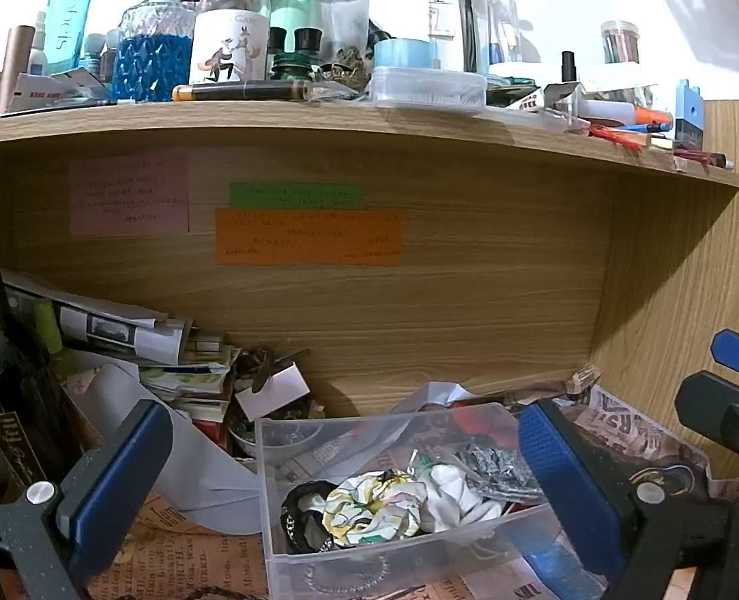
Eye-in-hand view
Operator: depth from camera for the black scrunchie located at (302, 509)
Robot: 12.1 in.
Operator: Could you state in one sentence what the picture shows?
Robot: The picture shows a gripper in front of a cluttered wooden shelf, with an open clear plastic container of hair accessories between its fingers.
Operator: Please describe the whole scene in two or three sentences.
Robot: The image shows a cluttered wooden shelf unit, with bottles, containers and pens crowded along the upper shelf and paper notes attached to the back panel. Below, a clear plastic container holding scrunchies and other small items rests on a surface lined with printed paper, beside a pile of papers. Dark gripper fingers with blue pads are visible at the left and right edges.
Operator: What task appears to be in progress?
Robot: The gripper appears to be reaching toward the open clear container of hair accessories, although the exact task is not clear.
